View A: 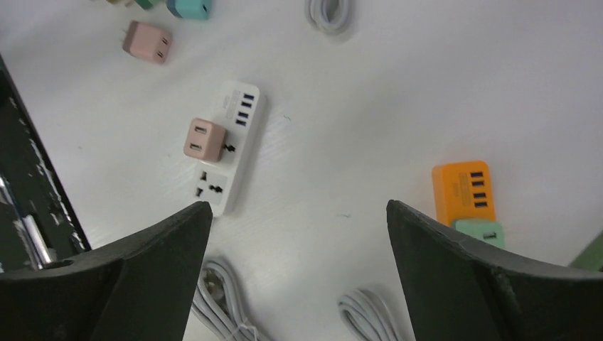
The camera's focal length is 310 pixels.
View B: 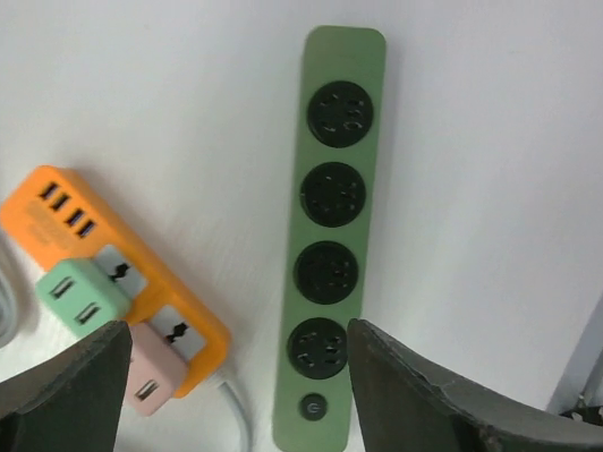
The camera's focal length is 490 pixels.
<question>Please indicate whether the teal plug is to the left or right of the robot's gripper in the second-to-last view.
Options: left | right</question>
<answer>right</answer>
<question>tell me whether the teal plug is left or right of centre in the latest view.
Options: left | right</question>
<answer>left</answer>
